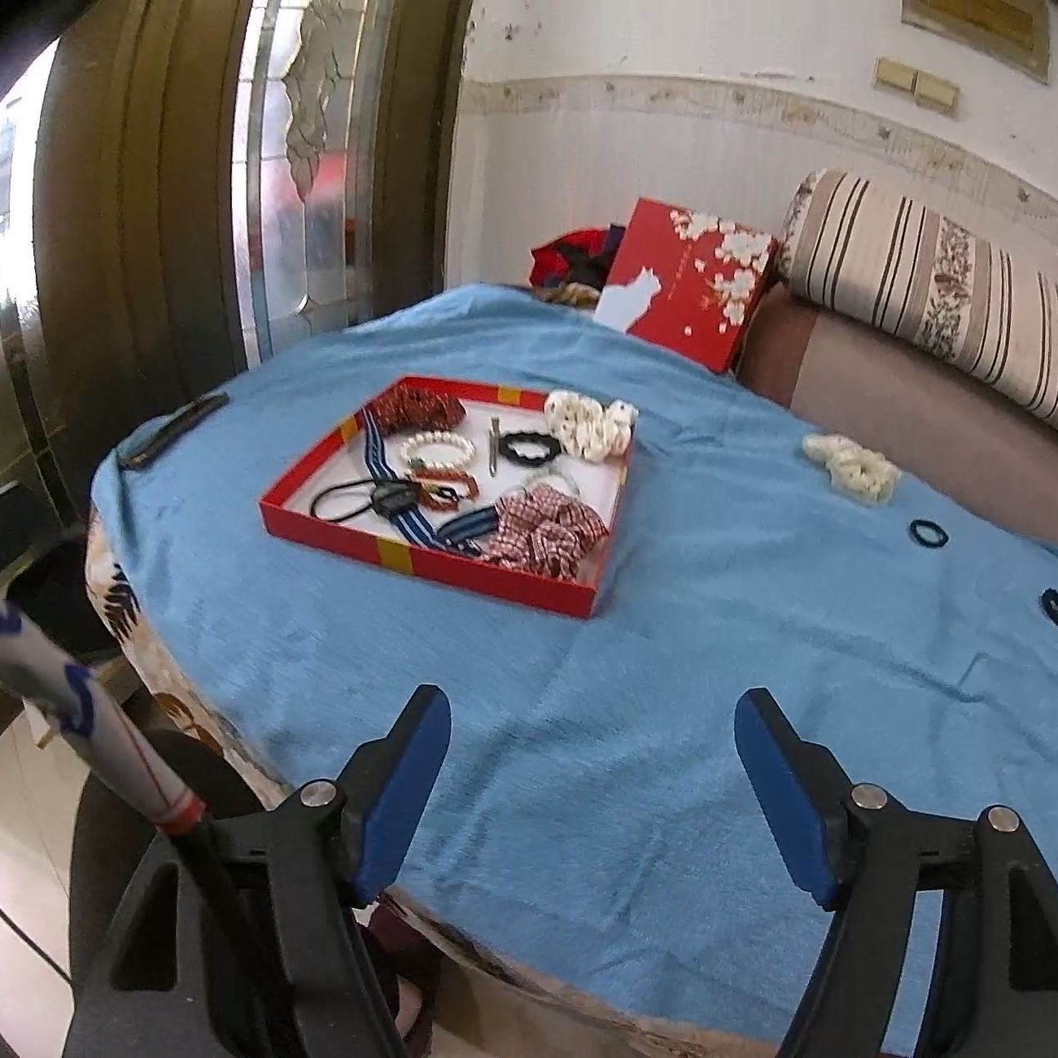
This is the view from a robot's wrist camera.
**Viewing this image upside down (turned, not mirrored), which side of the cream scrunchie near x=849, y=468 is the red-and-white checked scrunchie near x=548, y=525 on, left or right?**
right

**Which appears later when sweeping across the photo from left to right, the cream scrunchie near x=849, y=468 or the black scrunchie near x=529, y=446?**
the cream scrunchie

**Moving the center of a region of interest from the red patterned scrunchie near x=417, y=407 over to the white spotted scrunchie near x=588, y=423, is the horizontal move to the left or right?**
right

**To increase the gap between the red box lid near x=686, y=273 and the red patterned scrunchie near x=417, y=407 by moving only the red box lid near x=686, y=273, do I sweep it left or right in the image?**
right

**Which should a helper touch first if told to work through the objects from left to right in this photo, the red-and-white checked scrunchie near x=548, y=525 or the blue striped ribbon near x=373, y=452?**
the blue striped ribbon

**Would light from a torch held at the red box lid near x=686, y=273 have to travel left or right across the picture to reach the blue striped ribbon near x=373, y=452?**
left

